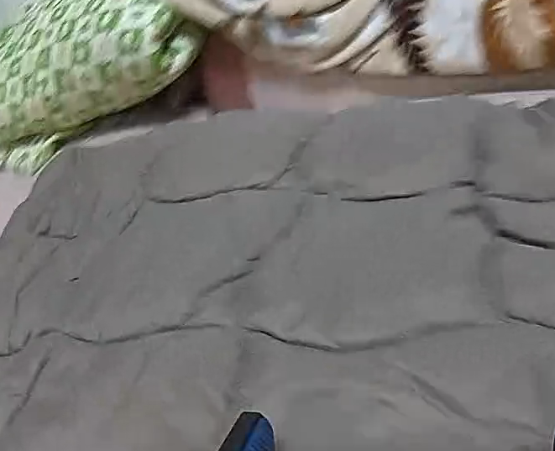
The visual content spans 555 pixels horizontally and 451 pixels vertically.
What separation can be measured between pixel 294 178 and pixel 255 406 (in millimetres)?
133

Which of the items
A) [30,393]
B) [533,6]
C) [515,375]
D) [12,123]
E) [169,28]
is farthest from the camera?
[12,123]

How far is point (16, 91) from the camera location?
0.79 meters

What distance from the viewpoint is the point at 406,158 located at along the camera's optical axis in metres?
0.24

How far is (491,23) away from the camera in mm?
544

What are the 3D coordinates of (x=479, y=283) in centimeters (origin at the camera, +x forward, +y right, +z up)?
(15.9, 6.6, -1.9)

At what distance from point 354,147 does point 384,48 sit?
412mm

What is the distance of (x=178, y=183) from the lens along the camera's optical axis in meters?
0.27

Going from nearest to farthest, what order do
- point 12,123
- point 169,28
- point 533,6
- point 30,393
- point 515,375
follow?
1. point 515,375
2. point 30,393
3. point 533,6
4. point 169,28
5. point 12,123

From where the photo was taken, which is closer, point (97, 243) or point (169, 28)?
point (97, 243)

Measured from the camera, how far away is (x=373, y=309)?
159 mm

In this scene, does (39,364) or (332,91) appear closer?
(39,364)

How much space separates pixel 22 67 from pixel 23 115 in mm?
80

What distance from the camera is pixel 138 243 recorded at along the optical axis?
22.6 centimetres

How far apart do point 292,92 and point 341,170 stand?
1.575 ft

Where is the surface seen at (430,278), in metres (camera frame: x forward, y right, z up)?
(0.164, 0.050, -0.017)

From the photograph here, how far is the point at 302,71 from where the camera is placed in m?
0.68

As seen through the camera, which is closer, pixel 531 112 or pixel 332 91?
pixel 531 112

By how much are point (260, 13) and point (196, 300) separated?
0.54m

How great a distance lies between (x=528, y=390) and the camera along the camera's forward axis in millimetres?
127

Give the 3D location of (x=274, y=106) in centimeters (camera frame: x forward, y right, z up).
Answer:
(72.5, -1.0, 16.8)

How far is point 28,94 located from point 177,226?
27.49 inches

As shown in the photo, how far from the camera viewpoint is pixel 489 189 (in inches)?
8.22
